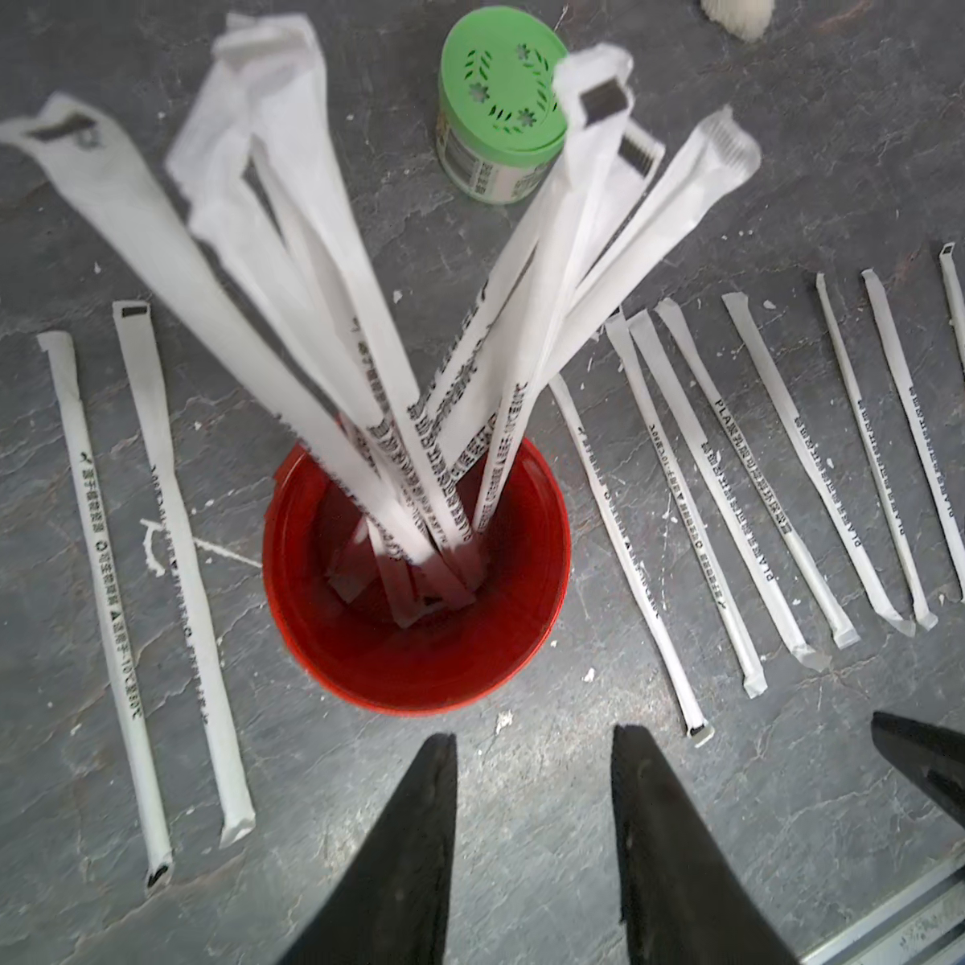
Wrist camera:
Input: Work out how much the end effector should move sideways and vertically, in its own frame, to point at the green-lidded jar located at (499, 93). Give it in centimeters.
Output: left: 1.7cm; up: 11.8cm
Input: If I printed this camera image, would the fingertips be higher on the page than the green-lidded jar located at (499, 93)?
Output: no
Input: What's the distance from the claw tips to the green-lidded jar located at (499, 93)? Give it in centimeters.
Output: 26.7cm
